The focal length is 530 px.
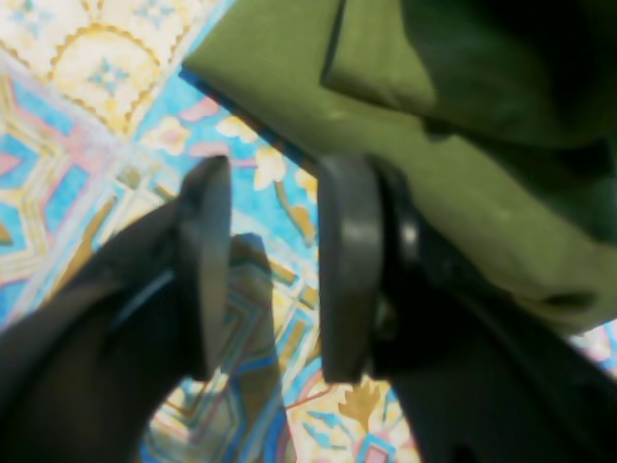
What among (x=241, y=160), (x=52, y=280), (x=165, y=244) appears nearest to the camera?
(x=165, y=244)

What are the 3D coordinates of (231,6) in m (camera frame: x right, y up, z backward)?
(-0.027, 0.079, -0.183)

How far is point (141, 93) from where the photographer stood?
17.5 cm

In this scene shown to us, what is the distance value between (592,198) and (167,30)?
17.2cm

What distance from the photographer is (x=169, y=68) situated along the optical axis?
0.178 m

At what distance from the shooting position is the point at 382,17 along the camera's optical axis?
0.616ft

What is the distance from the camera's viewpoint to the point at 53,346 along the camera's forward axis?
0.220 feet

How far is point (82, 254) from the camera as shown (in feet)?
0.547

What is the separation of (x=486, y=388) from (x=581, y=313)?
15.5 centimetres

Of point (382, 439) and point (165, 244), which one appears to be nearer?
point (165, 244)

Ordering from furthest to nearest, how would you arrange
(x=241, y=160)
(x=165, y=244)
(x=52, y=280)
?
(x=241, y=160), (x=52, y=280), (x=165, y=244)

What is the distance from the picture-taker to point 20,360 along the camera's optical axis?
0.064 meters

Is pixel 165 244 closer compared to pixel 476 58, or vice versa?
pixel 165 244

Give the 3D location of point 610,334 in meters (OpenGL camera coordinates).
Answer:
(0.135, -0.046, -0.241)

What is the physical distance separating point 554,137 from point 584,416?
6.27 inches

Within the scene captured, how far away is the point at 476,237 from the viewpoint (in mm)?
190

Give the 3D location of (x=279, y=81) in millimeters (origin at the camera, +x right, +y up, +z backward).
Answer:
(-10, 52, -180)

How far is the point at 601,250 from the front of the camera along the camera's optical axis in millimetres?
204

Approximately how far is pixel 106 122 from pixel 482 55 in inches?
5.28

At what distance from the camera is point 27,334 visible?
2.70 inches

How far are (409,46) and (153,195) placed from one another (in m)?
0.104

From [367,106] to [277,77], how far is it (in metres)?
0.033

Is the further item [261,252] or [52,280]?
[261,252]
